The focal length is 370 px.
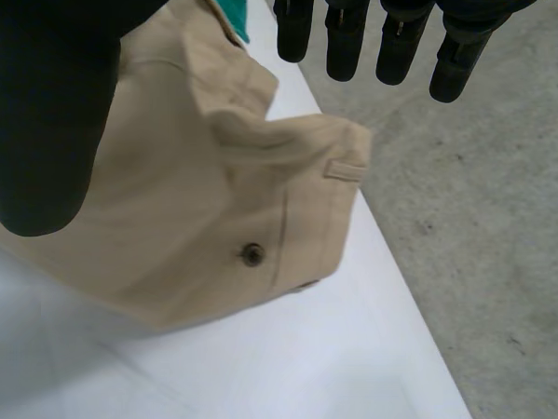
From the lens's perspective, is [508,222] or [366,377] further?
[508,222]

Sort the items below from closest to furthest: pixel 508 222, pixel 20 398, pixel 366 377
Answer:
pixel 20 398
pixel 366 377
pixel 508 222

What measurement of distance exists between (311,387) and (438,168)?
41.8 centimetres

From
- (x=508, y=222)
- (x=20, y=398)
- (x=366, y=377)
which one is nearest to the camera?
(x=20, y=398)

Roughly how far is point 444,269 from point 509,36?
35.9cm

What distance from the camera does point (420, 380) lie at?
49.3 cm

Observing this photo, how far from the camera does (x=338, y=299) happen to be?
1.432 feet

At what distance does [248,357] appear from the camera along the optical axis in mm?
285

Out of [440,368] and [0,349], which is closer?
[0,349]

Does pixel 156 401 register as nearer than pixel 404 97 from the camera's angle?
Yes

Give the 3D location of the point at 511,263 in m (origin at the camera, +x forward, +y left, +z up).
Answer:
(0.535, -0.341, -0.078)

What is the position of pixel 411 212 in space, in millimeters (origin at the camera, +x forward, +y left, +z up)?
(619, -223, -5)

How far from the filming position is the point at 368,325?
17.99 inches

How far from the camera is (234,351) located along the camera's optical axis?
278 mm

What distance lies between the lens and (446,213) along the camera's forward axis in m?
0.586

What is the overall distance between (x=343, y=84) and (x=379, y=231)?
11.03 inches

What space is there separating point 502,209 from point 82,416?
1.859ft

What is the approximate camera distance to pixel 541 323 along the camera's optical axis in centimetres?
51.6

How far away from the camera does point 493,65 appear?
1.776 ft

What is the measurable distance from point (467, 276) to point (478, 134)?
219 millimetres

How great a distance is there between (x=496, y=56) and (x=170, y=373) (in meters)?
0.596

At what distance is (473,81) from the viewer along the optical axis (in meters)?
0.558

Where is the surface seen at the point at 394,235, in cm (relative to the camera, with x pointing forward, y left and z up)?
(63.7, -20.0, -4.4)
